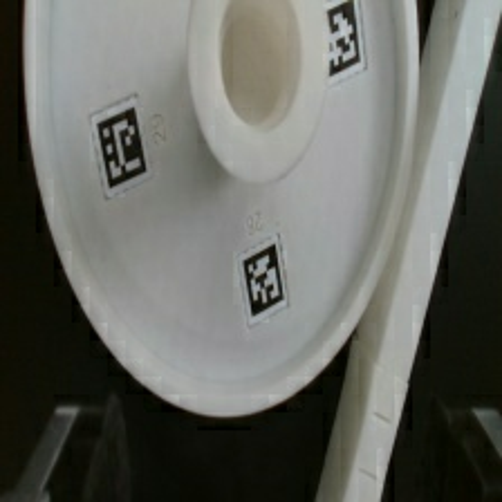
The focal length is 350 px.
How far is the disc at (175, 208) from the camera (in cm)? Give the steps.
Actual span ~ 19.0 cm
Endpoints: (45, 208), (400, 208)
Span in pixels = 400 - 45 = 355 px
Distance from the camera = focal length * actual span / span in pixels = 350 * 19.0 / 355 = 18.7 cm
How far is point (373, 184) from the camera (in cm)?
21.2
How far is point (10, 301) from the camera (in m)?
0.194
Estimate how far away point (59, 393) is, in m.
0.202
